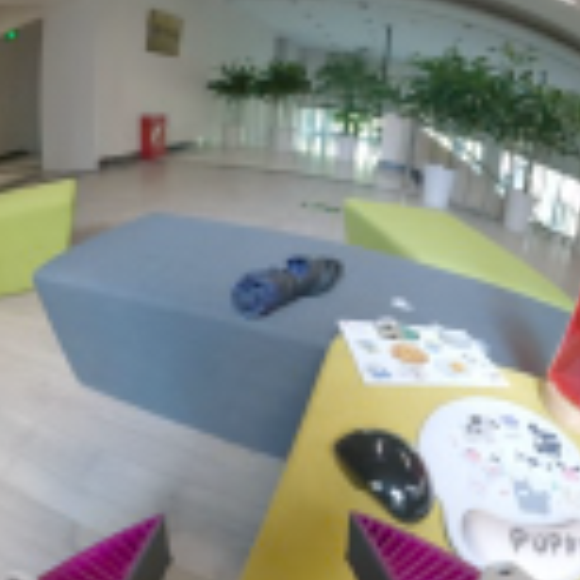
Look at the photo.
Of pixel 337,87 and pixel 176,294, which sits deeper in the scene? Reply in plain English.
Pixel 337,87, by depth.
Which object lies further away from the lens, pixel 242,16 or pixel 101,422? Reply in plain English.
That's pixel 242,16.
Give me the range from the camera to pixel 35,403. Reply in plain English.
923 millimetres from the camera.
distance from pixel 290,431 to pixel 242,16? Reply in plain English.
They're about 7420 millimetres apart.
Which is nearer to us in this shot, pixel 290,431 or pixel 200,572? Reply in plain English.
Pixel 200,572, by the look of it.
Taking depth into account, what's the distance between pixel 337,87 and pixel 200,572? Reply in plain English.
Straight line: 6416 millimetres.
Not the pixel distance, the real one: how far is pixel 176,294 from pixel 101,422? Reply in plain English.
Estimated: 445 millimetres.
